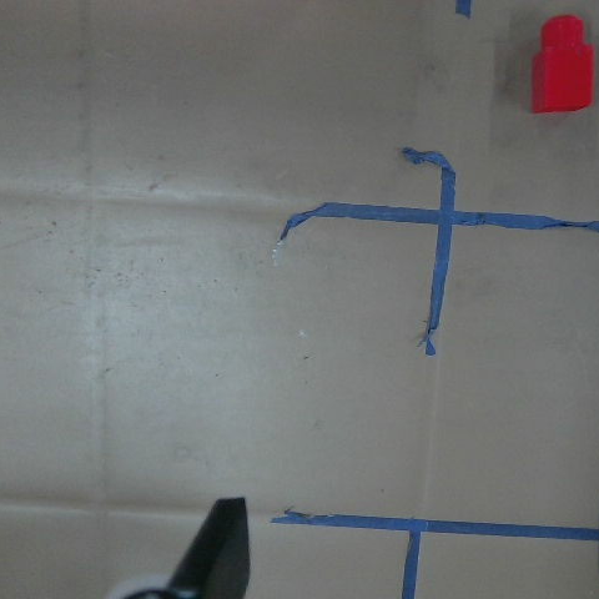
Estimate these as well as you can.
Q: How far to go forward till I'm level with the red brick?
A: 0.231 meters
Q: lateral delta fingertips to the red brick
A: 0.104 meters to the right
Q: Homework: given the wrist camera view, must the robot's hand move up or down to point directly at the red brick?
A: up
